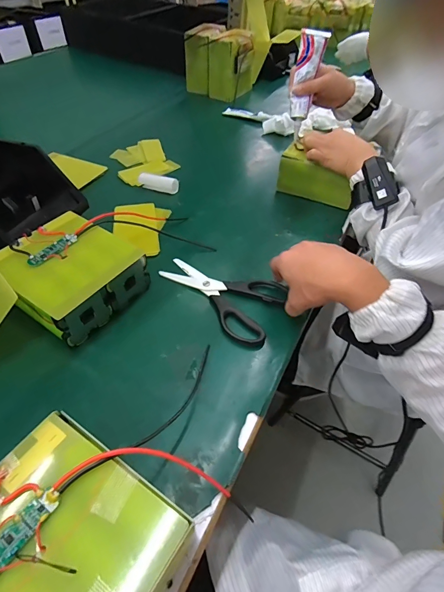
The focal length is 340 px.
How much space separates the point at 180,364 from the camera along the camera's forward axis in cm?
39.7

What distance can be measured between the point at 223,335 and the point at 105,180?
43.9cm

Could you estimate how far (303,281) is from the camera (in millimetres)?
374

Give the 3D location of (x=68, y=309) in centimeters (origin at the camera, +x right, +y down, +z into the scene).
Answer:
(-16.6, 1.5, 36.4)

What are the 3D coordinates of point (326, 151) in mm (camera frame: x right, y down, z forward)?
(173, -241, 561)

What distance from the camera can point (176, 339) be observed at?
1.391 ft

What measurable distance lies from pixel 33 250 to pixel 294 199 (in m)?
0.449

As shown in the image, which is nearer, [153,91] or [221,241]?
[221,241]

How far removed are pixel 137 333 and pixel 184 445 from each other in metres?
0.155

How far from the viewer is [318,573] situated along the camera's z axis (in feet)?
1.142

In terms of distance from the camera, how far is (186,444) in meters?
0.336

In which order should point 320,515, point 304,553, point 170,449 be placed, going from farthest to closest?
1. point 320,515
2. point 304,553
3. point 170,449

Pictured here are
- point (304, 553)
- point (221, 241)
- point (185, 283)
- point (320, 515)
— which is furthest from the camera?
point (320, 515)

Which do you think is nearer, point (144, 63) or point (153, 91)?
point (153, 91)

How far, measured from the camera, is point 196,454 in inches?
12.91

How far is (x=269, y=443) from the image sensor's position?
40.49 inches

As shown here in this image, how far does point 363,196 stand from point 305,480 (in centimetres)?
84.0

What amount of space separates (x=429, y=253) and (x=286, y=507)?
826 mm

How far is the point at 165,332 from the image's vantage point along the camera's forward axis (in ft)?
1.417

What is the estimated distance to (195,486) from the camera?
0.314 meters

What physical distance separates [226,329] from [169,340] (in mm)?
74

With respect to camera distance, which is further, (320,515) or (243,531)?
(320,515)

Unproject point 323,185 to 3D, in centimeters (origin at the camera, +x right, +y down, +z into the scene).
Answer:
(18.0, -19.5, 59.8)
